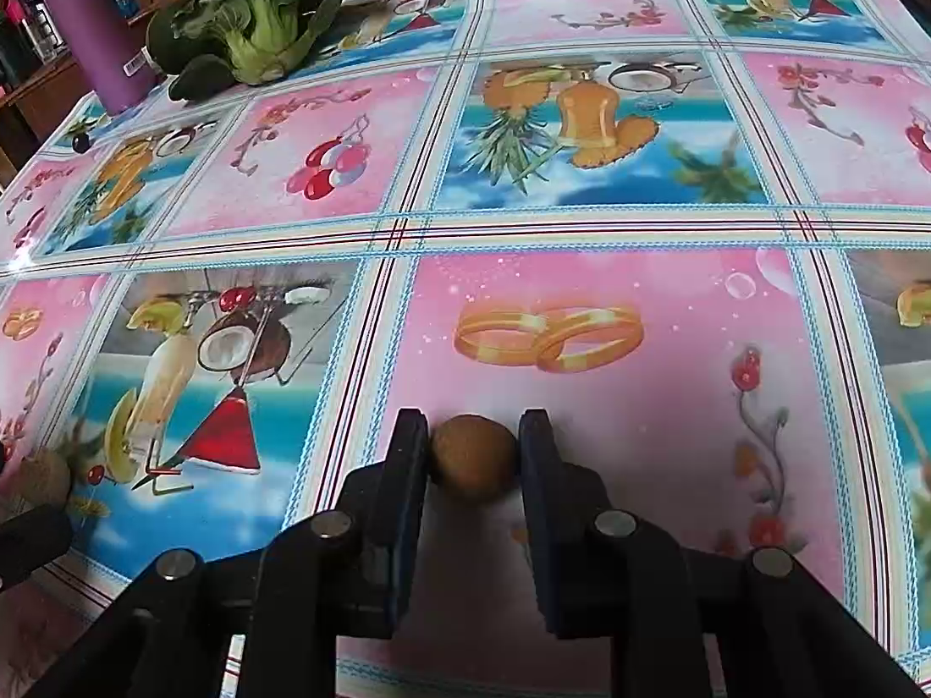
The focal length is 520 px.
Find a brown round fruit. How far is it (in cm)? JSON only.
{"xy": [476, 456], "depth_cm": 11.0}
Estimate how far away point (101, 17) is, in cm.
33.6
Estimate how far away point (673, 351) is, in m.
0.135
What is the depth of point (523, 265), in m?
0.166
